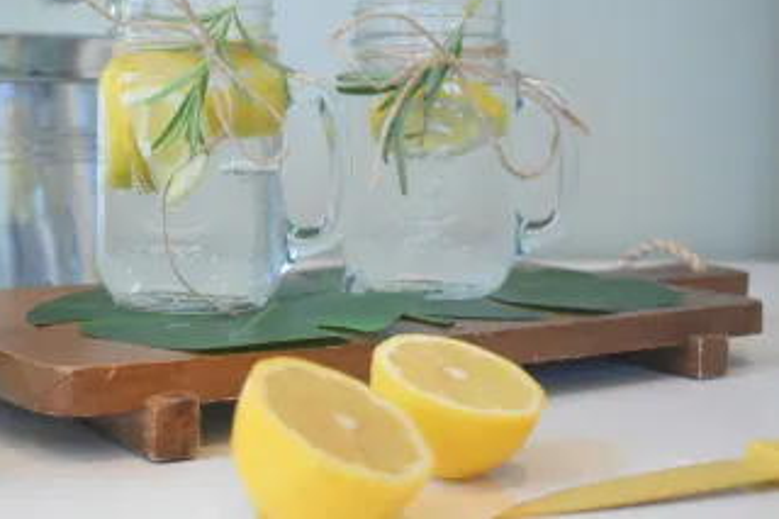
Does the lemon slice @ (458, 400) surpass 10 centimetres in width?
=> no
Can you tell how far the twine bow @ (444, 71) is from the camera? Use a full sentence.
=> Measured from the camera, the twine bow @ (444, 71) is 87.1 centimetres away.
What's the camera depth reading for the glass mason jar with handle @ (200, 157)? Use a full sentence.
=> The estimated depth of the glass mason jar with handle @ (200, 157) from the camera is 82.8 centimetres.
